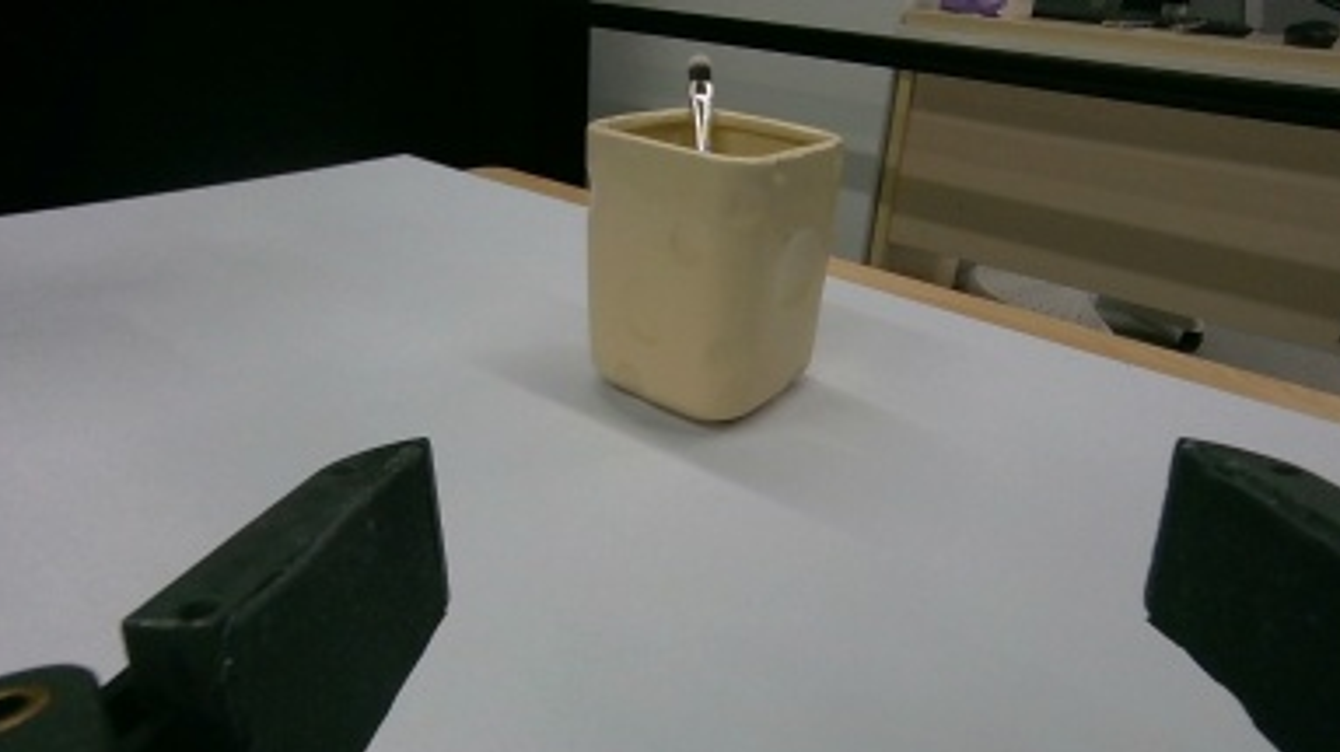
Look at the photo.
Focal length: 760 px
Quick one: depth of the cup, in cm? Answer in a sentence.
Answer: That's 27.2 cm.
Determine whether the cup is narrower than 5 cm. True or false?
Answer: false
